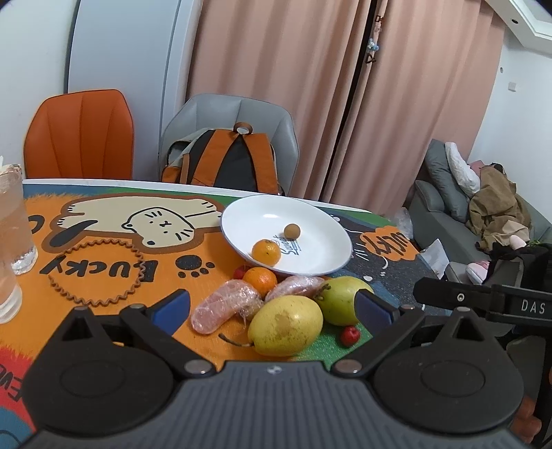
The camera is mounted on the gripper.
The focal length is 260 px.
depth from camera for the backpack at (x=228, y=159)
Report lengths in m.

0.742 meters

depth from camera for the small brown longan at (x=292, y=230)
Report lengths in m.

0.415 meters

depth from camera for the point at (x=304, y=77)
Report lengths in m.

1.322 meters

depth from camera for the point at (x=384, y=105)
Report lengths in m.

1.462 meters

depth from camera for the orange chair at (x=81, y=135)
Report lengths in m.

0.748 meters

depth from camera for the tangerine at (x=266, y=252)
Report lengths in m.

0.335 meters

